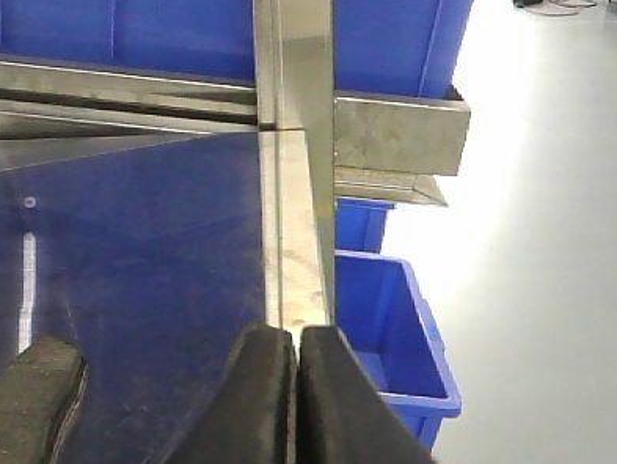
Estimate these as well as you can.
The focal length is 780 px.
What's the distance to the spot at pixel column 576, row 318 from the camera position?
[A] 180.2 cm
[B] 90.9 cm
[A]
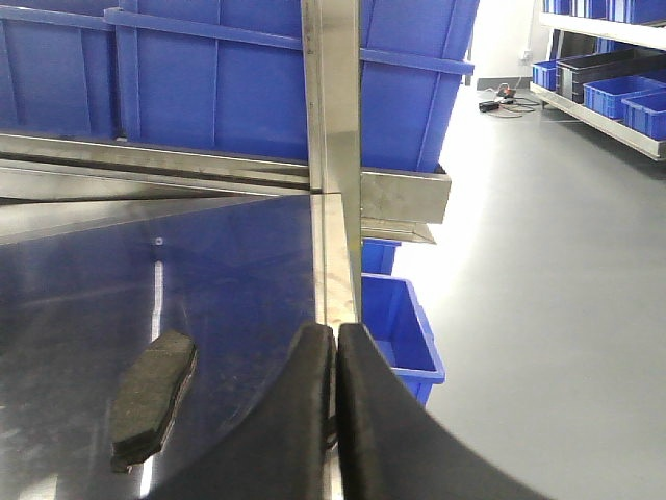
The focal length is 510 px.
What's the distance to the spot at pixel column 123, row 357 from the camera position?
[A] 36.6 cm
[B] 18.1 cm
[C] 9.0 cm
[A]
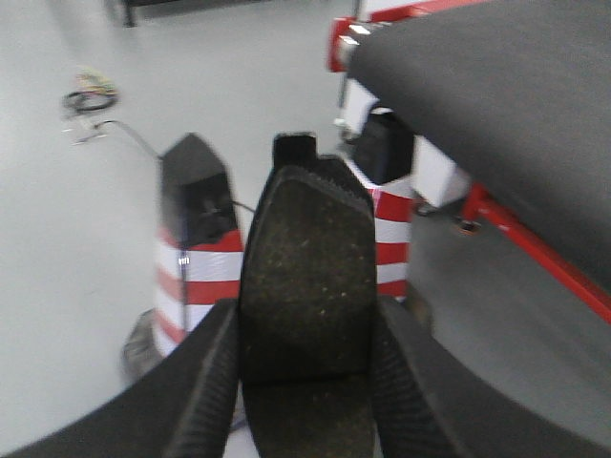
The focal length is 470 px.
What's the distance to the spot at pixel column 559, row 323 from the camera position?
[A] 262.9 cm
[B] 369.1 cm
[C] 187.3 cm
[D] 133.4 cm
[D]
